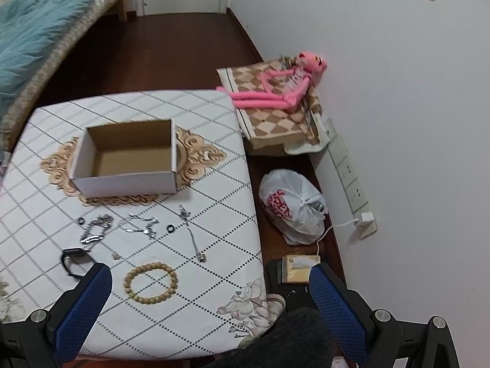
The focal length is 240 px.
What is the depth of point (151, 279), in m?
0.349
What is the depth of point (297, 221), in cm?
73.3
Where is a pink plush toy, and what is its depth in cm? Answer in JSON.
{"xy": [299, 91], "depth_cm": 75.6}
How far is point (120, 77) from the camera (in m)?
1.275
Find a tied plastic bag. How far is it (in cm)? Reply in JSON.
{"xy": [294, 209], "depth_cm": 72.5}
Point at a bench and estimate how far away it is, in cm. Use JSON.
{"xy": [212, 205], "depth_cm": 41.7}
